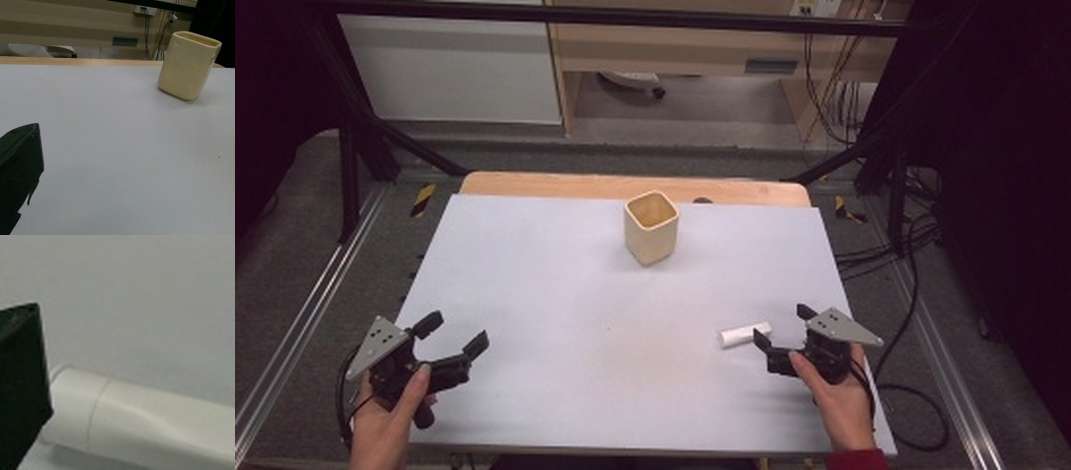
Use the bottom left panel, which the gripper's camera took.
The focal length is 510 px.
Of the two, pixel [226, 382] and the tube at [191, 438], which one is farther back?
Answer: Pixel [226, 382]
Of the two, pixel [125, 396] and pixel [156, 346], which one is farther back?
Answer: Pixel [156, 346]
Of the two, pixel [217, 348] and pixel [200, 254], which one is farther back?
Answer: Pixel [200, 254]
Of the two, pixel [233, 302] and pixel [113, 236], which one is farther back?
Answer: Pixel [113, 236]
